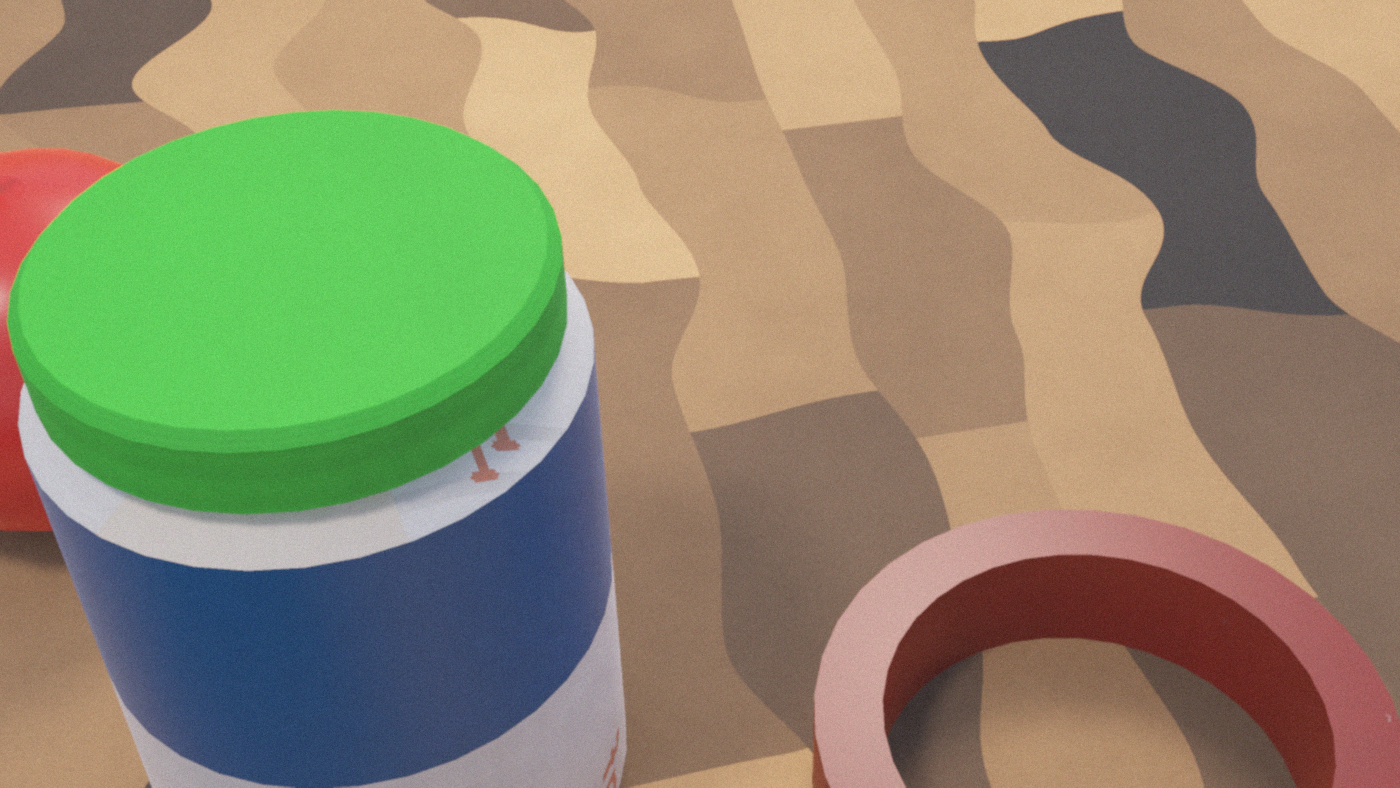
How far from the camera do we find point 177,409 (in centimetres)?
22.5

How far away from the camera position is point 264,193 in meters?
0.260

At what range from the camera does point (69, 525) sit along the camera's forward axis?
0.793ft

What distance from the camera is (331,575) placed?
0.766 ft

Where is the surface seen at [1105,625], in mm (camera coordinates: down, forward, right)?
(45, 344, 79)

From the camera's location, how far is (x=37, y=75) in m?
0.514

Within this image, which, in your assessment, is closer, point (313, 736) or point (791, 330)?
point (313, 736)

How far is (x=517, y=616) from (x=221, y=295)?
0.062 metres

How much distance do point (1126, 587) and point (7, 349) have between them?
0.700ft

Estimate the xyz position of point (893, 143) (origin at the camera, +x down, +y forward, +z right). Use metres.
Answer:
(-0.067, 0.478, 0.052)

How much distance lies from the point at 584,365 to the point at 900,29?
29.2cm

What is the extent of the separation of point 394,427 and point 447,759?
64 mm

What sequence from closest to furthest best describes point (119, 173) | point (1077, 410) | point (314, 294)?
1. point (314, 294)
2. point (119, 173)
3. point (1077, 410)

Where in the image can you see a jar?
(329,459)

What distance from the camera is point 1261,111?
48.5 centimetres

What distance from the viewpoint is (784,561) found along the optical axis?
365mm

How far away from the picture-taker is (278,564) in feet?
0.759

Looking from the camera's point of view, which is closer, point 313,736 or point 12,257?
point 313,736
